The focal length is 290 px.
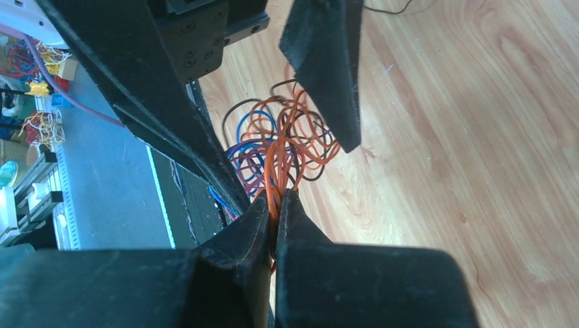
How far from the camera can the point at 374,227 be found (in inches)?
12.58

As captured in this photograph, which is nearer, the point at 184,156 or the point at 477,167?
the point at 184,156

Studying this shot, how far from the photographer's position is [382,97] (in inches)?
12.48

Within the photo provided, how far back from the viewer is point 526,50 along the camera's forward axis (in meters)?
0.25

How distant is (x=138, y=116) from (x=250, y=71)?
317mm

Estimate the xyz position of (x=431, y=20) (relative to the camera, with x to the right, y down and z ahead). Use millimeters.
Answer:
(146, -143, 291)

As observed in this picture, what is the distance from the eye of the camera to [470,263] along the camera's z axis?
27.0 centimetres

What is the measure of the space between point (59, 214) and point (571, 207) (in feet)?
3.17

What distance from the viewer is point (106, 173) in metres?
0.62

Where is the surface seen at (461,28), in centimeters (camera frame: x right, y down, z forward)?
(16.7, -12.8, 27.7)

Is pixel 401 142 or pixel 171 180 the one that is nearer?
pixel 401 142

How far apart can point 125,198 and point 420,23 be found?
579 millimetres

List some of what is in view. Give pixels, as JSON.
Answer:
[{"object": "cables", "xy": [287, 134]}]

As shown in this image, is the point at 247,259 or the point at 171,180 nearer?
the point at 247,259

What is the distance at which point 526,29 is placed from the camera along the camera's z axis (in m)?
0.25

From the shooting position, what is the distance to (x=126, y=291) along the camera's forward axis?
0.03 m

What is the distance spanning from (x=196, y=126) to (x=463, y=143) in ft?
0.86

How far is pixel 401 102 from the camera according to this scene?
12.06 inches
